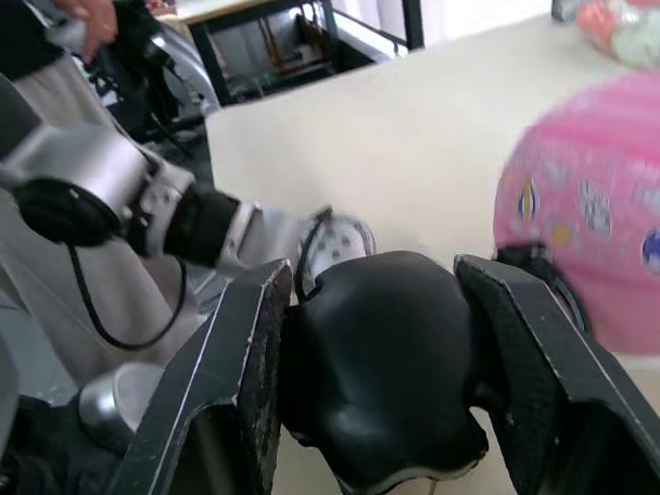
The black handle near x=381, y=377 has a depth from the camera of 0.071m.
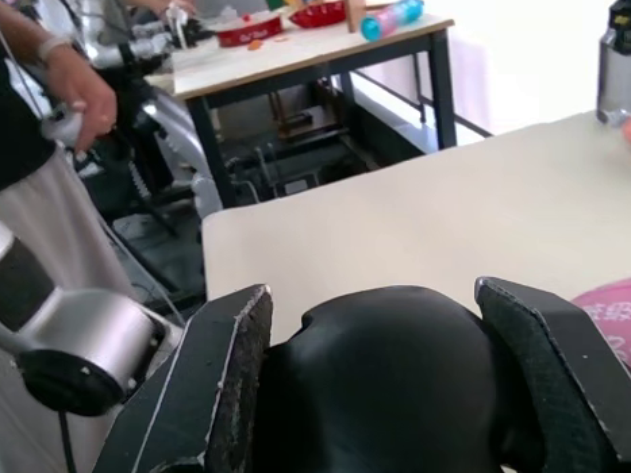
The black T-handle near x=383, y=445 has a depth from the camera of 0.068m.
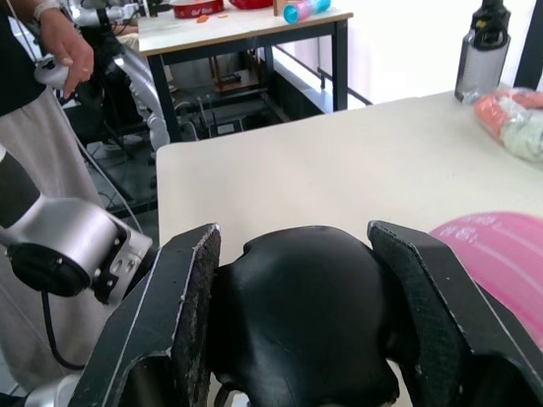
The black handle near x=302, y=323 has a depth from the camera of 0.070m.
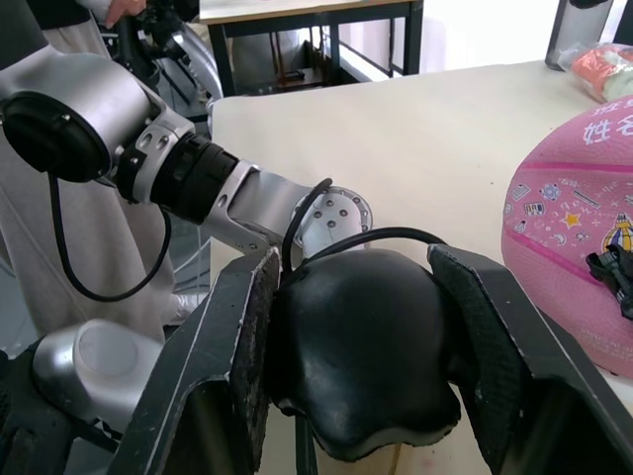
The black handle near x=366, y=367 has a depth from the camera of 0.068m.
